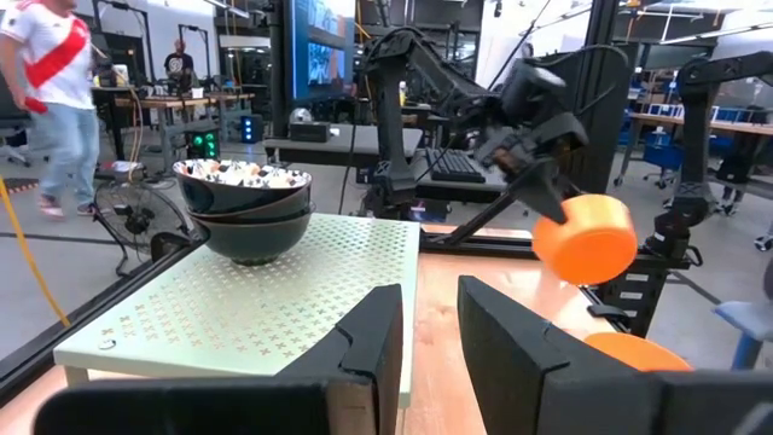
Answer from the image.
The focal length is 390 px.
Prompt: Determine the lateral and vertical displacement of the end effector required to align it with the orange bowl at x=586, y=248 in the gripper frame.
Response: Right 223 mm, down 132 mm

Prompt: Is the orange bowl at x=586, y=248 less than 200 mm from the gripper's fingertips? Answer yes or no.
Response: No

